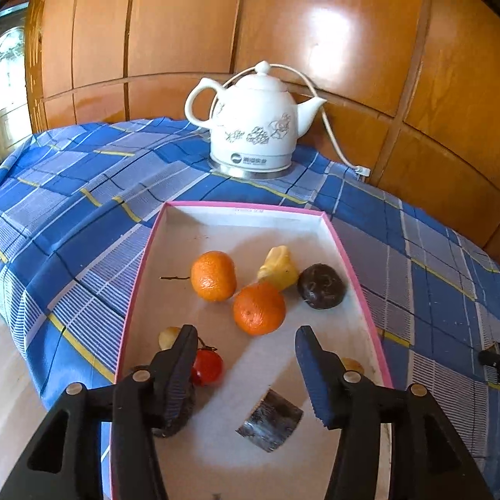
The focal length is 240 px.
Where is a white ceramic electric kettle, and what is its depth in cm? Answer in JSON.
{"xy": [257, 124], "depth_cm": 30.3}
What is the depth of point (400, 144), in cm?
37.6
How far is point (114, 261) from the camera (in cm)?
22.3
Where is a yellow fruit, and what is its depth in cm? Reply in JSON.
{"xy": [278, 269], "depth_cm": 19.5}
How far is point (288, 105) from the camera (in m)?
0.301
